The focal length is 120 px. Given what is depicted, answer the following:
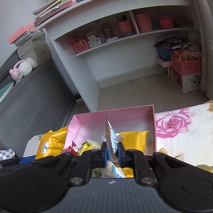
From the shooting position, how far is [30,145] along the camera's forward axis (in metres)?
0.437

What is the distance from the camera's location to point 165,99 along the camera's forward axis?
80.1cm

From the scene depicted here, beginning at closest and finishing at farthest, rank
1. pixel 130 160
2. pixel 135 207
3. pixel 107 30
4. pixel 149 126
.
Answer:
pixel 135 207
pixel 130 160
pixel 149 126
pixel 107 30

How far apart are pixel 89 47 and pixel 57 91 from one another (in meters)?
0.427

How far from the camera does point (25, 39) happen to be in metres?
0.638

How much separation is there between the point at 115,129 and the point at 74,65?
61.2cm

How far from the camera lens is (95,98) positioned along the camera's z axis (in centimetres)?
103.8

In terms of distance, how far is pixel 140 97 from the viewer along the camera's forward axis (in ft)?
2.989

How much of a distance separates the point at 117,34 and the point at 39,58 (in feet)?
2.050

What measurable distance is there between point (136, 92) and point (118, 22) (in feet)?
1.923

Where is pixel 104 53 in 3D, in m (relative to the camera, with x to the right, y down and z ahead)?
(-0.021, -0.466, 0.993)

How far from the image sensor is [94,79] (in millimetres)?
1132

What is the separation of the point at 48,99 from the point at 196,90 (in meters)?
1.088

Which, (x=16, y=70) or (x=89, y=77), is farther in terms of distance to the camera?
(x=89, y=77)

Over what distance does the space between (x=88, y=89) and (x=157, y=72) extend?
2.182 feet

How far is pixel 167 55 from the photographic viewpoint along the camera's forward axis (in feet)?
2.539

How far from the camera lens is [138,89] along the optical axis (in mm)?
1002

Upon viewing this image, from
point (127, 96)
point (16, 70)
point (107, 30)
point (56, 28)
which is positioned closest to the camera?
point (56, 28)

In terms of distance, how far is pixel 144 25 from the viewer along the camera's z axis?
2.238ft

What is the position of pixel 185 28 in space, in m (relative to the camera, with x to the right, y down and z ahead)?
(0.565, -0.596, 0.616)

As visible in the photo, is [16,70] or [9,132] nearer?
[9,132]

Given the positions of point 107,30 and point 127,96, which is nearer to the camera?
point 107,30

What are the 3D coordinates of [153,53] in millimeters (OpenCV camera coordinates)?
(409, -484, 968)
